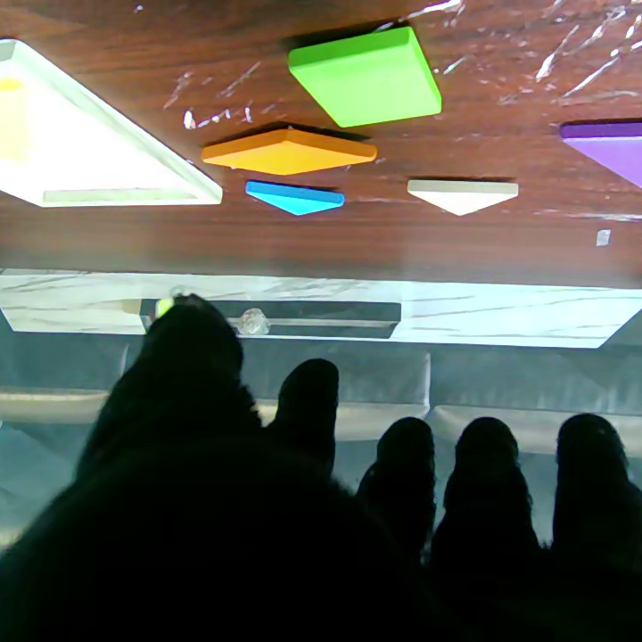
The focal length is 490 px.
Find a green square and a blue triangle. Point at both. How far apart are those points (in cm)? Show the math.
Green square: pixel (364, 74), depth ~ 18.6 cm
Blue triangle: pixel (300, 201), depth ~ 32.9 cm
Offset across the image ~ 4.4 cm
Depth offset = 32.9 - 18.6 = 14.3 cm
Distance = sqrt(offset across the image**2 + depth offset**2) = sqrt(4.4**2 + 14.3**2) = 15.0 cm
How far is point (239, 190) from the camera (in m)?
0.341
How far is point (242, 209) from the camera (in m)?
0.377
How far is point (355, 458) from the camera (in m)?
0.638
